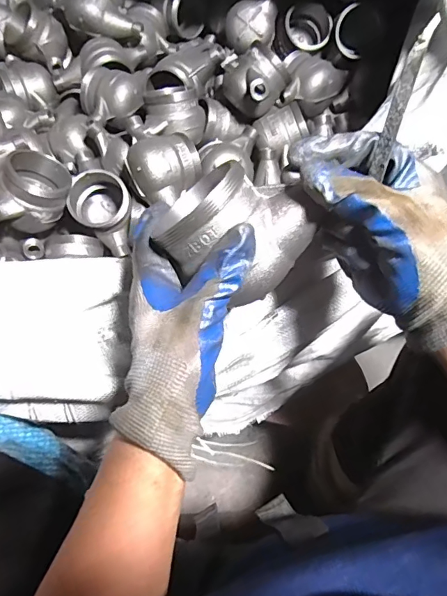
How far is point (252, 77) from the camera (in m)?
0.606
